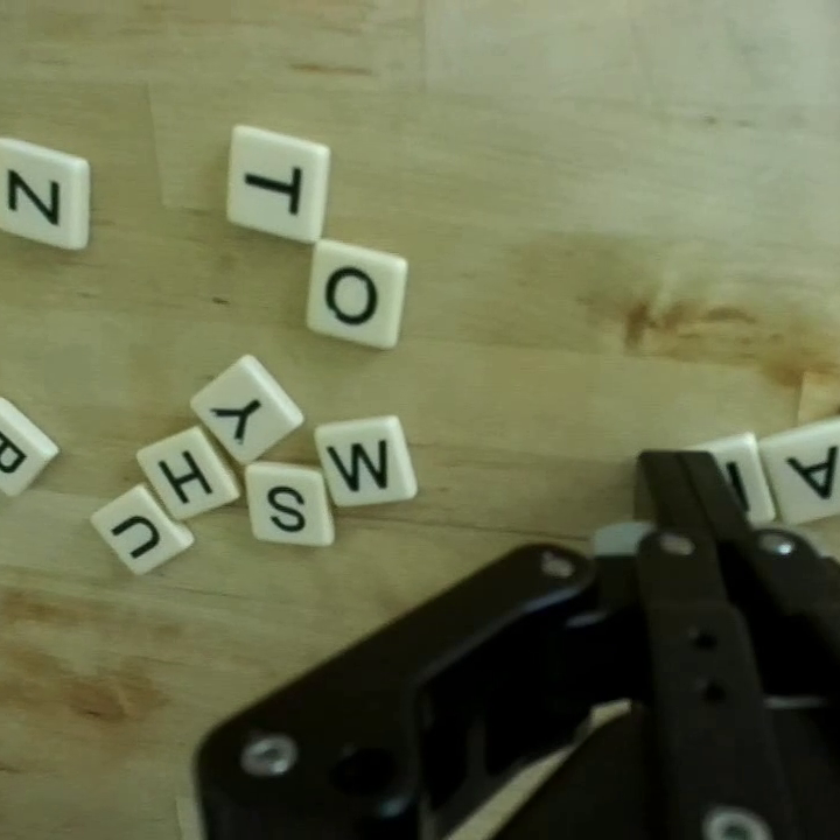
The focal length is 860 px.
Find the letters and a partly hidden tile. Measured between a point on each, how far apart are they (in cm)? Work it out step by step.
Letters: pixel (289, 505), depth ~ 19.2 cm
Partly hidden tile: pixel (751, 476), depth ~ 17.0 cm
Gap in the image plane ~ 9.8 cm
Depth gap = 19.2 - 17.0 = 2.2 cm
Distance = sqrt(gap in the image plane**2 + depth gap**2) = sqrt(9.8**2 + 2.2**2) = 10.0 cm
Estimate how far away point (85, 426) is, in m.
0.199
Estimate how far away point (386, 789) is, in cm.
8.7
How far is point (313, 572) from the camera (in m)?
0.203
